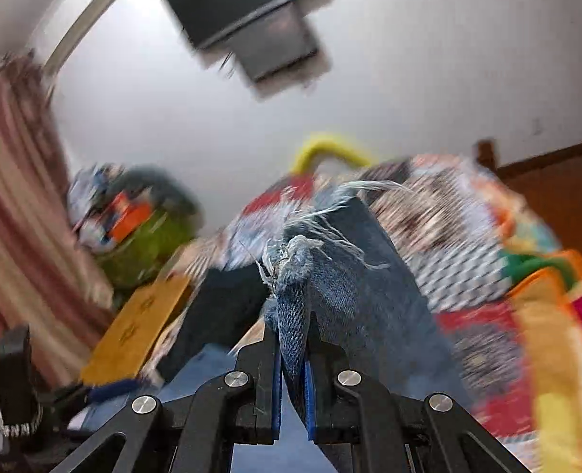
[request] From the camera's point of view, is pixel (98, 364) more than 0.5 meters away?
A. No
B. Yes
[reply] B
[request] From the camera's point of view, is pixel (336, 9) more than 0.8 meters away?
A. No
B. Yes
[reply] B
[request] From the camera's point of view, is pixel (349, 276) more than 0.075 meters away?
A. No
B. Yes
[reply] B
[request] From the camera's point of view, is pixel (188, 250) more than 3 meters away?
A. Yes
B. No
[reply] B
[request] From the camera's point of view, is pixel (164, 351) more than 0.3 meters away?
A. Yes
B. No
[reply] A
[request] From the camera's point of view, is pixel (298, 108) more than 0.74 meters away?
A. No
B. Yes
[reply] B
